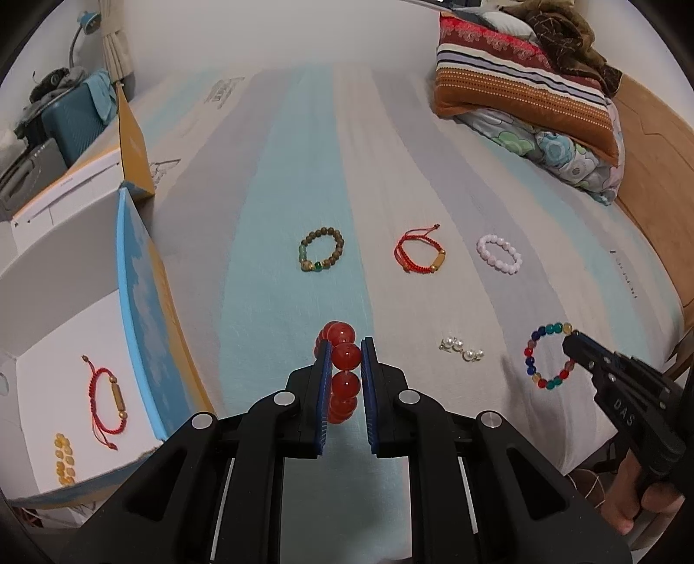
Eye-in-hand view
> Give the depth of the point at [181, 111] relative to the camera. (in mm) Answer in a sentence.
The z-distance from the camera to the point at [181, 111] is 581 mm.
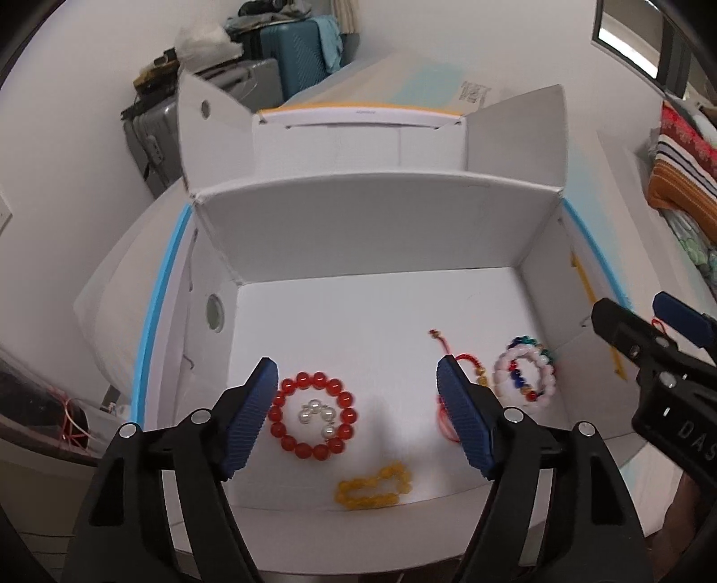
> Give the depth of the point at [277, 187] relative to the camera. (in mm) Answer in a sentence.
The z-distance from the camera to the point at [277, 187] is 187 mm.
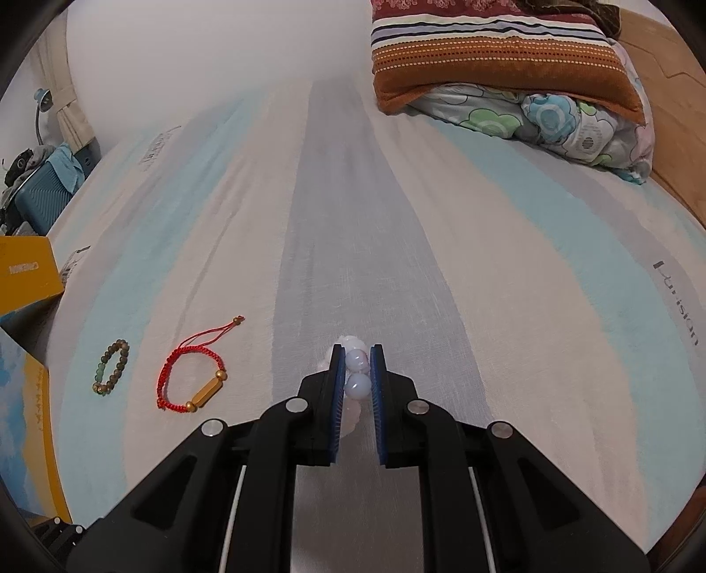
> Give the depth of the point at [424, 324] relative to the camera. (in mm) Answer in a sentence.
The z-distance from the camera to the point at [424, 324] is 207 mm.
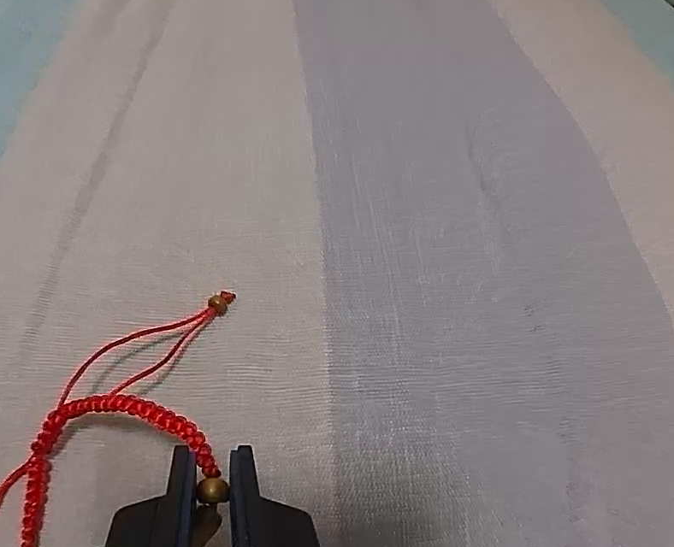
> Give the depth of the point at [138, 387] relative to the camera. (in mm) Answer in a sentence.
The z-distance from the camera to the point at [138, 387] is 152 mm.
